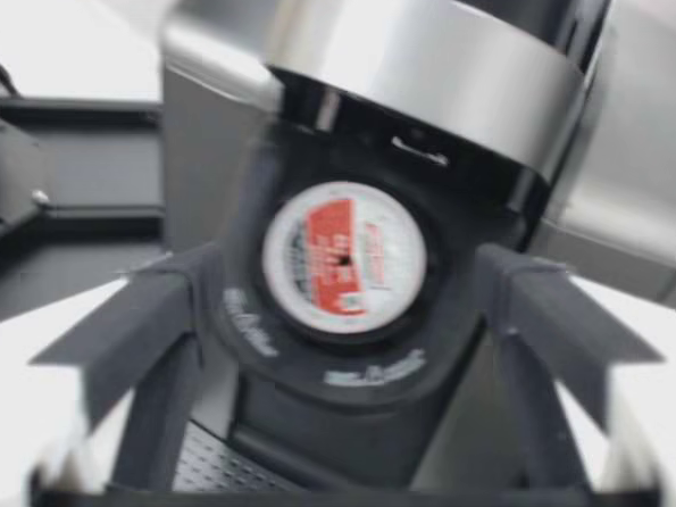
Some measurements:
Q: Report the point-to-point distance between the surface at <347, 288> and the surface at <427, 252>.
A: Approx. 2.9 cm.
Q: I'd like the distance from the camera to the surface at <347, 288>.
A: Approx. 23.6 cm.
Q: Is distance camera to the surface at <239, 312> smaller than 50 cm? Yes or no?
A: Yes.
Q: Is it the surface at <526, 92> or the surface at <427, 252> that's closer to the camera?
A: The surface at <526, 92>.
Q: From the camera's point of view, is the surface at <333, 488> or the surface at <38, 177> farther away?
A: The surface at <38, 177>.
Q: What's the z-distance of the surface at <190, 81> from the camera?
A: Approx. 30.3 cm.
Q: What is the distance between the surface at <190, 81> and the surface at <239, 312>, measured point to point?
A: Approx. 11.3 cm.
